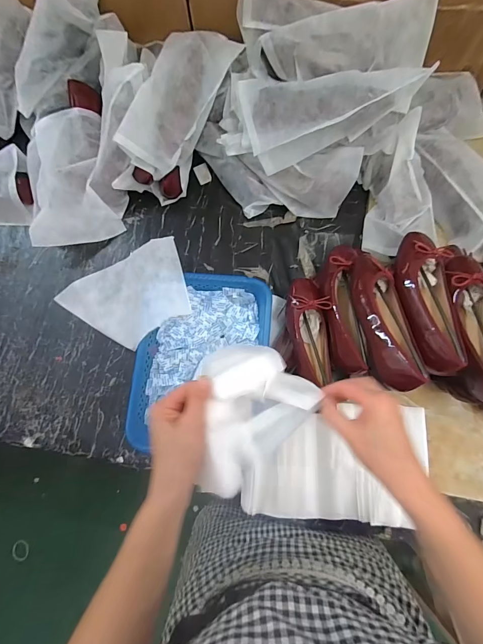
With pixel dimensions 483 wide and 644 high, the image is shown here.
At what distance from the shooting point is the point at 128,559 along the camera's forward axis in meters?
0.309

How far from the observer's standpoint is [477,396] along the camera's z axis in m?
0.495

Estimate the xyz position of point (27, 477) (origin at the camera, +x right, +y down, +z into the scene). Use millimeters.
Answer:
(-908, 662, 1387)

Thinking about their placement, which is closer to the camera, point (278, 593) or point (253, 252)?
point (278, 593)

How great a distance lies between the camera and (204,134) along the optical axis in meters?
0.708

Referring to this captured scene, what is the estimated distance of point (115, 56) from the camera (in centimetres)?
64.0

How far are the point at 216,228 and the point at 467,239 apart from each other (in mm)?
498

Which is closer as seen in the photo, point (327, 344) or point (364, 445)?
point (364, 445)

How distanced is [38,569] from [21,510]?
250 mm

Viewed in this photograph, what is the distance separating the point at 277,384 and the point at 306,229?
0.446 meters

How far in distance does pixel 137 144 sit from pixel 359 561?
0.788 meters

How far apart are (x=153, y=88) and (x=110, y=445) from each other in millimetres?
696

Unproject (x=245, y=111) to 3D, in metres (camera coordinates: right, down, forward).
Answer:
(0.008, -0.400, 0.625)

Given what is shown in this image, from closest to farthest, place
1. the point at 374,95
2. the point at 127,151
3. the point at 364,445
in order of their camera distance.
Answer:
1. the point at 364,445
2. the point at 374,95
3. the point at 127,151

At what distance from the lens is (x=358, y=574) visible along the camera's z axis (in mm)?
420

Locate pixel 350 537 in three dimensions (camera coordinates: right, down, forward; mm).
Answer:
(190, 375, 570)

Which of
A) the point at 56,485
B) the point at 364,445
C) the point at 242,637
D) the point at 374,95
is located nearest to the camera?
the point at 242,637

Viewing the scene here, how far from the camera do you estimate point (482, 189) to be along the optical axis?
60.5 cm

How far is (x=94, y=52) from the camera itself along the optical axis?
676 millimetres

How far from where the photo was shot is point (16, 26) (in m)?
0.666

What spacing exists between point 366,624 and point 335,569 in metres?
0.161

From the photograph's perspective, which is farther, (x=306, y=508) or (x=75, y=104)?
(x=75, y=104)

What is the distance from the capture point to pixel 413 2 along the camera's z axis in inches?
21.30
